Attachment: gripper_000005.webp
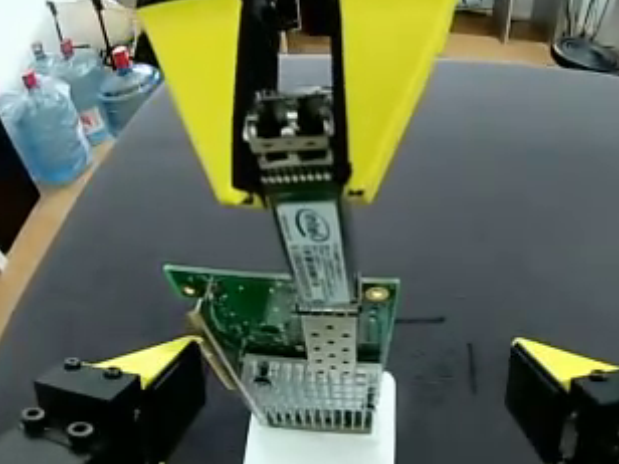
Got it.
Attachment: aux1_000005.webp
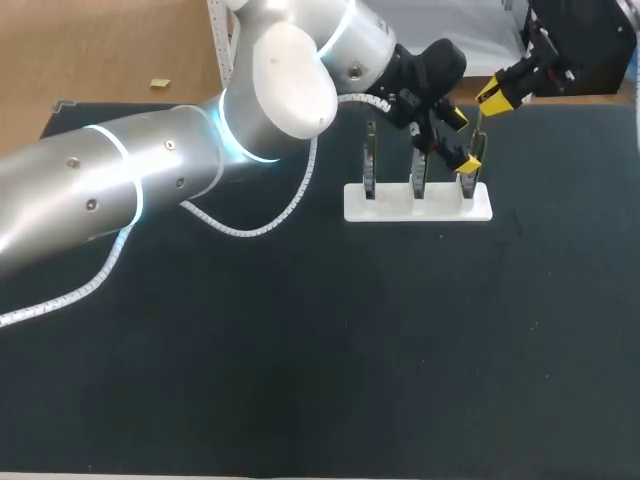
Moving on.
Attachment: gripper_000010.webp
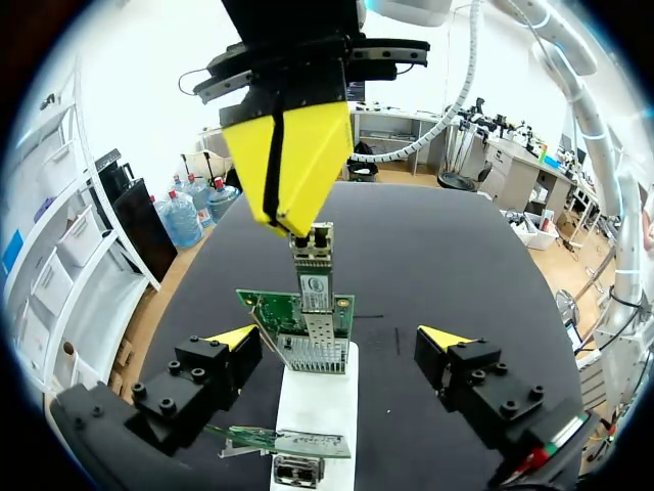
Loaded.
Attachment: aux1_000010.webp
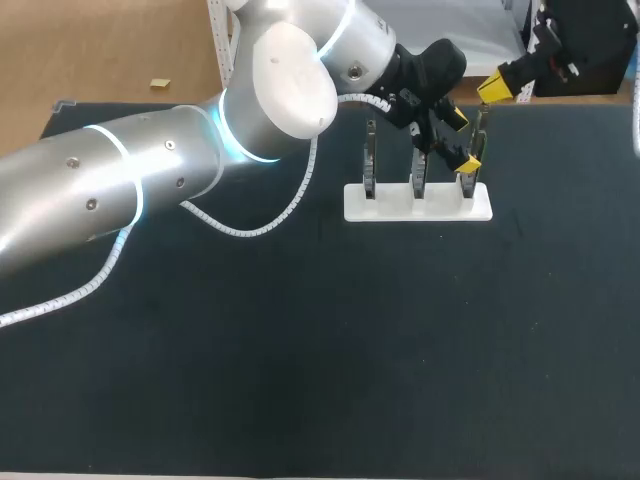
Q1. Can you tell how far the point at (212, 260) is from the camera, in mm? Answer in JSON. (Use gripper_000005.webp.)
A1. {"estimate_mm": 310}

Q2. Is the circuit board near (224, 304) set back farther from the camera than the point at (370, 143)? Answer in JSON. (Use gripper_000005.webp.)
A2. {"estimate": true}

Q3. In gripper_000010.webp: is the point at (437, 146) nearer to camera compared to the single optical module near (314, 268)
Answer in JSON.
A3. {"estimate": false}

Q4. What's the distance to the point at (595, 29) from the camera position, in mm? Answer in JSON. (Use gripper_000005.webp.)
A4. {"estimate_mm": 1685}

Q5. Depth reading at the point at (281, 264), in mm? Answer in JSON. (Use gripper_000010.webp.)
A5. {"estimate_mm": 328}

